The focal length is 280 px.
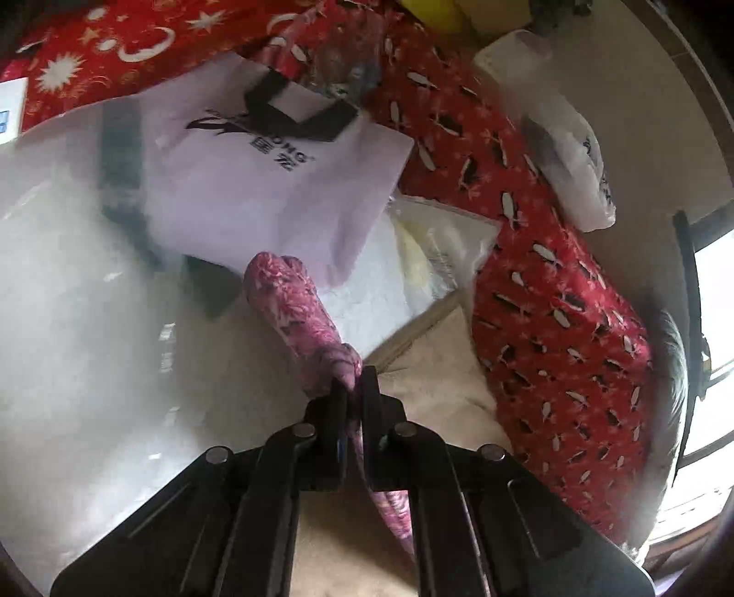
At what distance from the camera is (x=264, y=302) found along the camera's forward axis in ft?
0.42

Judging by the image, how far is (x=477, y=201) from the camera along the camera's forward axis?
349 millimetres

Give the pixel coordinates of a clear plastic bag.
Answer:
(443,249)

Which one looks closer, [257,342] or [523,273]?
[257,342]

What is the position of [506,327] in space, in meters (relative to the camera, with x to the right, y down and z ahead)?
(0.220, 0.037, 0.385)

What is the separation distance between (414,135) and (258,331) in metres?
0.35

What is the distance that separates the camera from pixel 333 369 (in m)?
0.11

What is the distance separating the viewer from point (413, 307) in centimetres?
29.3

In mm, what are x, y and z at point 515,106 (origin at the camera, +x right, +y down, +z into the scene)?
(238, -301, 305)

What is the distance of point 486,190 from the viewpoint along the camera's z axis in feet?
1.12

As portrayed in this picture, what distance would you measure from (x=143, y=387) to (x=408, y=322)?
23.6 centimetres

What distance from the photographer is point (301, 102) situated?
0.858ft

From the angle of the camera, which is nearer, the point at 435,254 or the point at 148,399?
the point at 148,399

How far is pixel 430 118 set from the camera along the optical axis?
339mm

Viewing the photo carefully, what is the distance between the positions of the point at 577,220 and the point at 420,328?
0.945ft

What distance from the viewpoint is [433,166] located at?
359 millimetres

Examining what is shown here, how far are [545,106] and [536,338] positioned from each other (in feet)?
1.17
